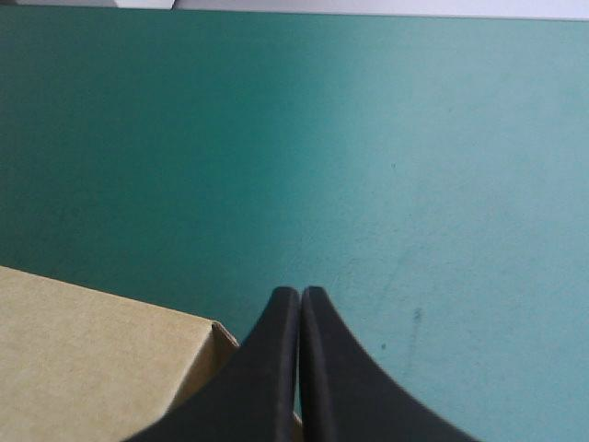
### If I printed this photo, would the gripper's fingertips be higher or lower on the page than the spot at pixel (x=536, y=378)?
higher

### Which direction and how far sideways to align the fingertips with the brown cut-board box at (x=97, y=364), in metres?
0.085 left

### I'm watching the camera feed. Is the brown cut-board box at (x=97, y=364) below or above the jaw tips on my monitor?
below

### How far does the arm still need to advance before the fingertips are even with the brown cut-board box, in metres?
0.055

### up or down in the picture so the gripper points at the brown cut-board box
down

